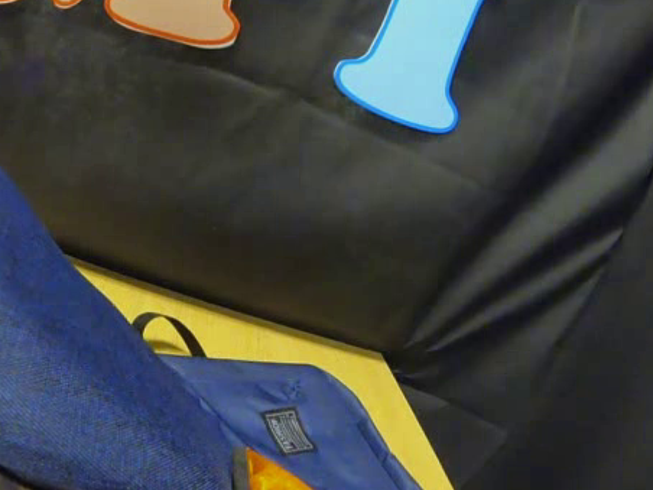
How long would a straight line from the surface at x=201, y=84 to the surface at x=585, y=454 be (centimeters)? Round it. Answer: around 87cm
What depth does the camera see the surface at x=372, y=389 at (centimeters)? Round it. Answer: around 59cm
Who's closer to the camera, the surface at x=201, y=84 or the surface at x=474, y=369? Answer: the surface at x=201, y=84
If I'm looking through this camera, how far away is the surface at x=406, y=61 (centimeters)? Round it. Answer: around 53cm
